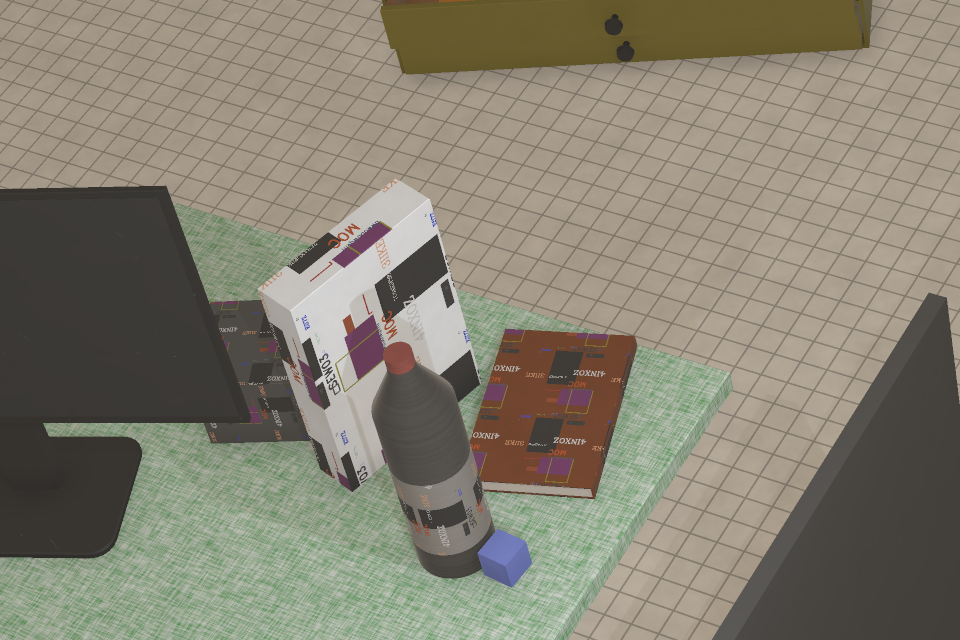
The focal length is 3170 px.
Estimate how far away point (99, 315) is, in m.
3.290
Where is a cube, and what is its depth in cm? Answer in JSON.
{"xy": [504, 558], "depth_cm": 331.9}
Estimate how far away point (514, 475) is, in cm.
342.0
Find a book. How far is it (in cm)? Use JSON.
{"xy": [551, 412], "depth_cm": 347.2}
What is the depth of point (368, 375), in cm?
339.8
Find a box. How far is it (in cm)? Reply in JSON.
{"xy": [359, 315], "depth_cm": 334.2}
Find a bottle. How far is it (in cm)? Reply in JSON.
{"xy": [431, 465], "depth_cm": 322.9}
